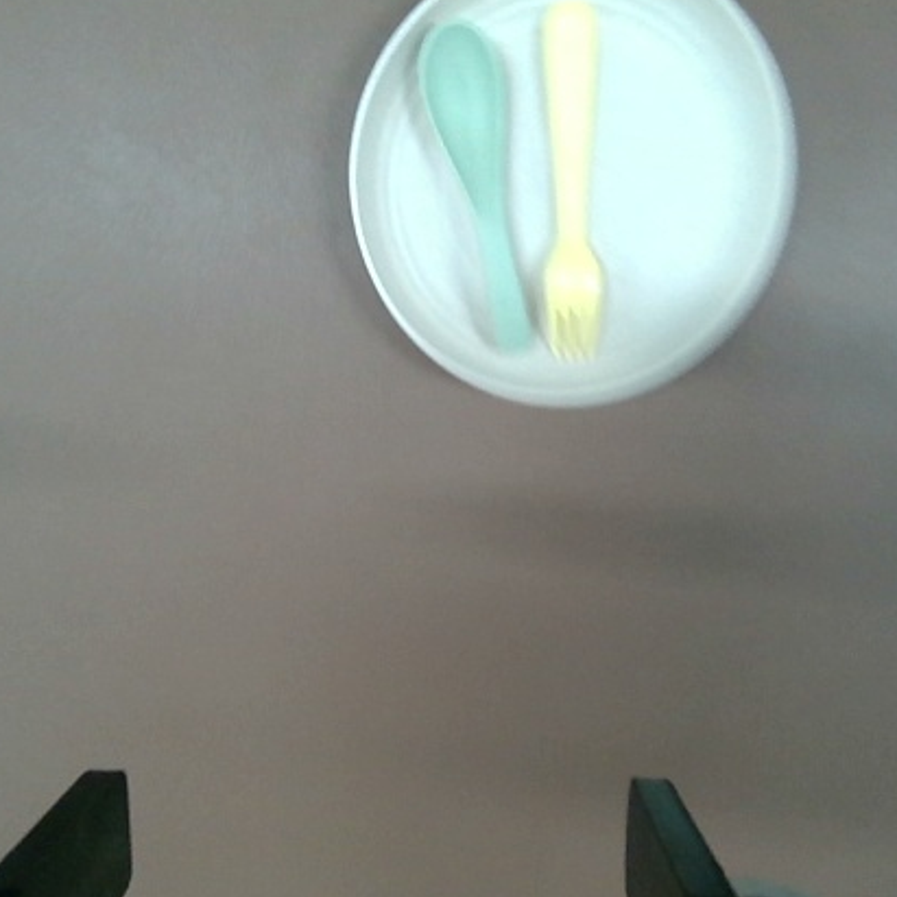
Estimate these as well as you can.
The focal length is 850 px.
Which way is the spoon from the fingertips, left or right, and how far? right 0.023 metres
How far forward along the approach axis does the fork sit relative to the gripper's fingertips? ~0.257 metres
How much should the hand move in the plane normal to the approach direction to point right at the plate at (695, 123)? right 0.133 metres, up 0.221 metres
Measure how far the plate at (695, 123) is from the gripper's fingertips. ~0.360 metres
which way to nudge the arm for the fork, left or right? right
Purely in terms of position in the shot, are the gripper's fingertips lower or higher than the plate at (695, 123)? lower
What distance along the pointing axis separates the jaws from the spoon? ~0.234 metres
